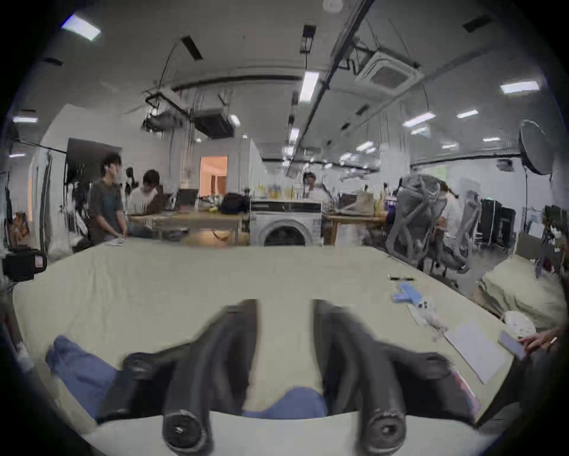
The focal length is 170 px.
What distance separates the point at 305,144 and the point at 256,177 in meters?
2.946

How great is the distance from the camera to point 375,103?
500.7 cm

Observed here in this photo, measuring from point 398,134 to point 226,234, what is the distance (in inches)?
274.86

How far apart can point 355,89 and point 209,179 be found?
6.444m

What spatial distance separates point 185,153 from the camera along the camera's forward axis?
5092 millimetres

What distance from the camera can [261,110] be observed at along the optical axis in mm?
6053

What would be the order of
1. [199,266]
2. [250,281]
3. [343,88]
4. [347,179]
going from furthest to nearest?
[347,179] > [343,88] > [199,266] > [250,281]

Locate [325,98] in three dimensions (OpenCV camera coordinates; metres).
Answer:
(1.619, -5.124, 5.281)

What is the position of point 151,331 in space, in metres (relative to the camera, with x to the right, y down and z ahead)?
(-0.316, 0.245, 0.266)

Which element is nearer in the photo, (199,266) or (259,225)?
(199,266)

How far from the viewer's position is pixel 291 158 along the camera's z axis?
7.467 meters

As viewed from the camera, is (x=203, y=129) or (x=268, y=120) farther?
(x=268, y=120)

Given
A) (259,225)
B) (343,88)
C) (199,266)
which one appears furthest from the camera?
(343,88)

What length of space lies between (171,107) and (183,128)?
109.2 centimetres

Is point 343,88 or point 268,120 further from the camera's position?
point 268,120

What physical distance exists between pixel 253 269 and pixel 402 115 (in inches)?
311.06

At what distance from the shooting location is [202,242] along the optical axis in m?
1.538

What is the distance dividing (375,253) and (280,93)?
21.984 feet

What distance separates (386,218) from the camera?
128.0 centimetres

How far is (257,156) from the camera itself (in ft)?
22.901

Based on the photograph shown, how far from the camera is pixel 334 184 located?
7771 mm

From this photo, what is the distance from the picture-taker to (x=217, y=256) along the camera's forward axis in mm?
830

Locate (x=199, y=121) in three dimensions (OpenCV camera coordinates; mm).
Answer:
(-2647, -3346, 4166)
